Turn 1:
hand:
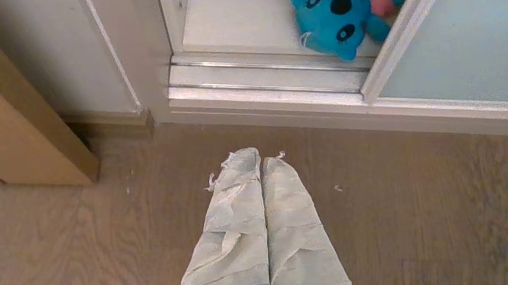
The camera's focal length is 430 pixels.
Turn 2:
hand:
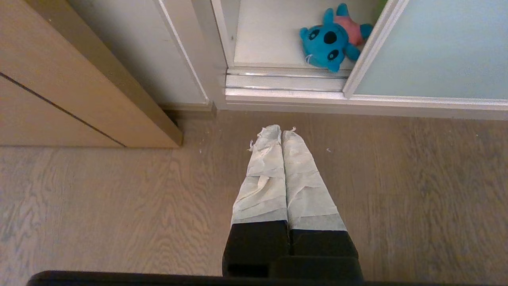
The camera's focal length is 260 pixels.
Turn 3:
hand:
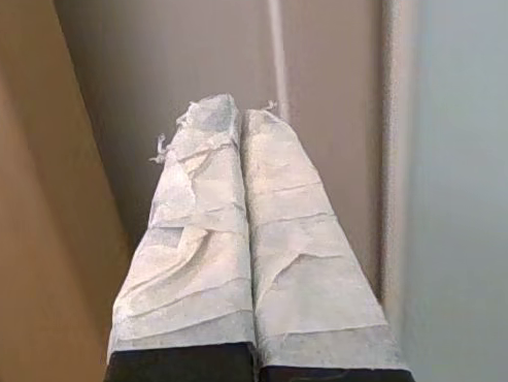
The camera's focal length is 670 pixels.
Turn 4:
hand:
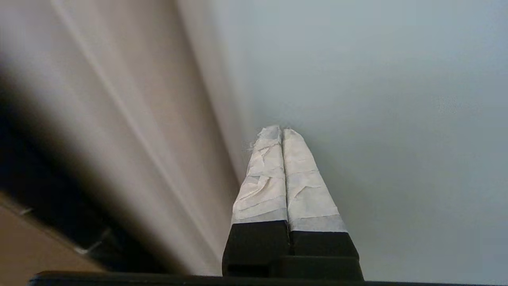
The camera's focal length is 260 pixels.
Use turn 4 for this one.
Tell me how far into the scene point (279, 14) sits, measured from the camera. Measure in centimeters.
14.8cm
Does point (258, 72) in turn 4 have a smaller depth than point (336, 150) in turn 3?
yes
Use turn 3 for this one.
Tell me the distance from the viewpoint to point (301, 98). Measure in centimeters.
41.4cm
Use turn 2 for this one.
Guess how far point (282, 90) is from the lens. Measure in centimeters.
72.6cm
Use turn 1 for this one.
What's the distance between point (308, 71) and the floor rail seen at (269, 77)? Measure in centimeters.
6.8cm
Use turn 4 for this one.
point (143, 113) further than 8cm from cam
yes
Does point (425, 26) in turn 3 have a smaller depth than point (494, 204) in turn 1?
yes
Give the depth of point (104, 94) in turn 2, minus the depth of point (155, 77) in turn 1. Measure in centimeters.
-20.9cm
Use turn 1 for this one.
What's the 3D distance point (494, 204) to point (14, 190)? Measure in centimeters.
83.6cm
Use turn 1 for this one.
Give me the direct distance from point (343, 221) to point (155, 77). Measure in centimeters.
38.9cm
